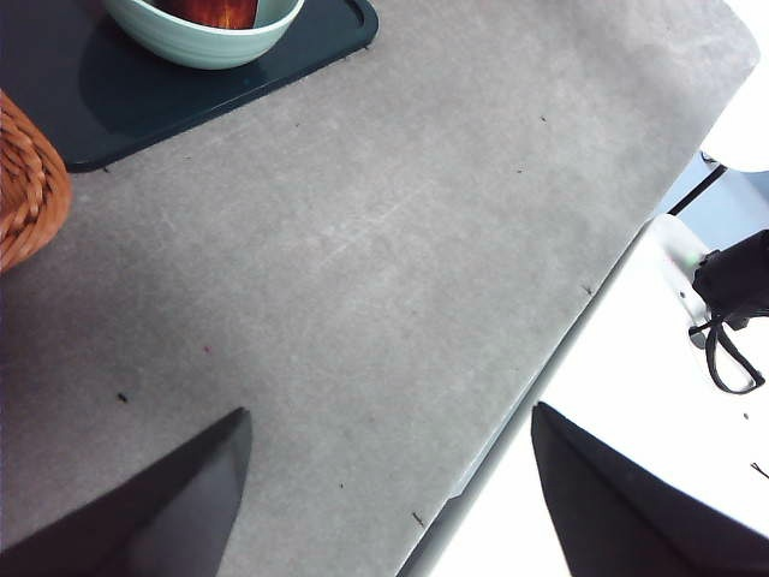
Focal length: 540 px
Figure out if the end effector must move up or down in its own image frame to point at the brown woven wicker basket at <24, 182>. Should be up.
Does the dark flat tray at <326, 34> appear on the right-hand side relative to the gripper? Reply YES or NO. NO
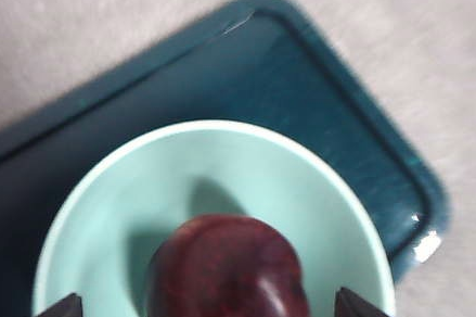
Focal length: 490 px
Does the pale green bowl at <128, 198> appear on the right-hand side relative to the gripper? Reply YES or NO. NO
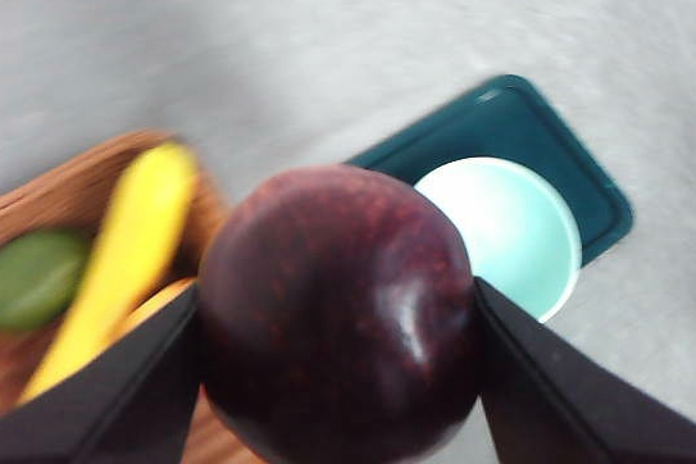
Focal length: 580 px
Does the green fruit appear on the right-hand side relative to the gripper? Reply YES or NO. NO
